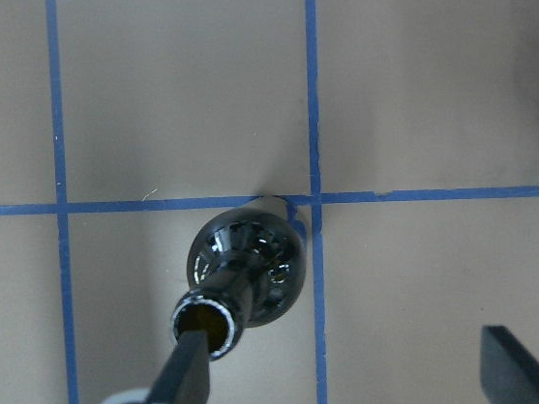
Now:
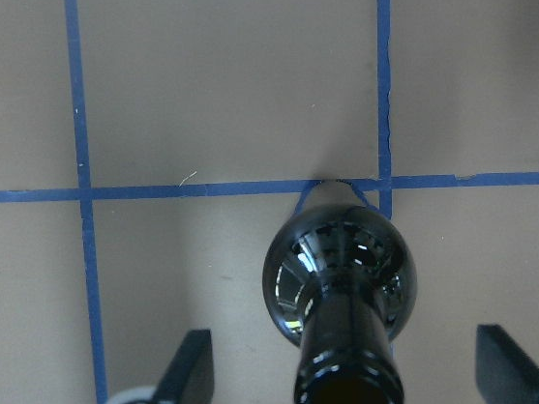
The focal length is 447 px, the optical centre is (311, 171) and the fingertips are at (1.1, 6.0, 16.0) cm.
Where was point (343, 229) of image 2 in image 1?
[250, 227]
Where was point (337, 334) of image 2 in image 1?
[216, 285]
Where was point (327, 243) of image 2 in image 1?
[235, 235]
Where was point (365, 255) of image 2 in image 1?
[263, 247]
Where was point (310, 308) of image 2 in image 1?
[207, 278]
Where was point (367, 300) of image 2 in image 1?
[251, 278]
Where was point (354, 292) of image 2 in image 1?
[243, 271]
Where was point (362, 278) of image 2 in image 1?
[254, 263]
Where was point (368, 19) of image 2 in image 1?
[299, 66]
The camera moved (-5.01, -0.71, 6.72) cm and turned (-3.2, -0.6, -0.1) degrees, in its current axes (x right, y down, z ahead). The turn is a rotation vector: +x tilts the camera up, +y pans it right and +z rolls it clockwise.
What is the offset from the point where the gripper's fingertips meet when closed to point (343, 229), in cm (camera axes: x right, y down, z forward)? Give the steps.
Match in image 1: (250, 227)
Lens distortion: small
With the camera's turn undone = (250, 227) rotated by (3.2, 0.6, 0.1) degrees = (255, 202)
Disparity in x = 255 - 343 = -88 px
Pixels from centre = 255 - 311 = -56 px
Depth = (focal length * move right - pixels from centre * move ahead) / disparity = (447 * (-5.01) - (-56) * 6.72) / (-88) = (-2239.47 - (-376.32)) / (-88) = -1863.15 / (-88) = 21.2 cm
Right of the camera = (x - centre x) * depth / focal length = (343 - 311) * 21.2 / 447 = 1.5 cm
Down from the camera = (y - centre y) * depth / focal length = (229 - 171) * 21.2 / 447 = 2.8 cm
Offset = (right, down, depth) - fingertips = (1.5, 2.8, 21.2) - (1.1, 6.0, 16.0) = (0.4, -3.2, 5.2) cm
Would the fingertips close on that exact spot? no
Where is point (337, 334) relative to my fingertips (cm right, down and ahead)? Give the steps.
Match in image 1: (216, 285)
Lens distortion: small
With the camera's turn undone = (216, 285) rotated by (3.2, 0.6, 0.1) degrees = (222, 258)
Disparity in x = 222 - 337 = -115 px
Pixels from centre = 222 - 311 = -89 px
Depth = (focal length * move right - pixels from centre * move ahead) / disparity = (447 * (-5.01) - (-89) * 6.72) / (-115) = (-2239.47 - (-598.08)) / (-115) = -1641.39 / (-115) = 14.3 cm
Right of the camera = (x - centre x) * depth / focal length = (337 - 311) * 14.3 / 447 = 0.8 cm
Down from the camera = (y - centre y) * depth / focal length = (334 - 171) * 14.3 / 447 = 5.2 cm
Offset = (right, down, depth) - fingertips = (0.8, 5.2, 14.3) - (1.1, 6.0, 16.0) = (-0.3, -0.8, -1.7) cm
Would the fingertips close on that exact spot? yes
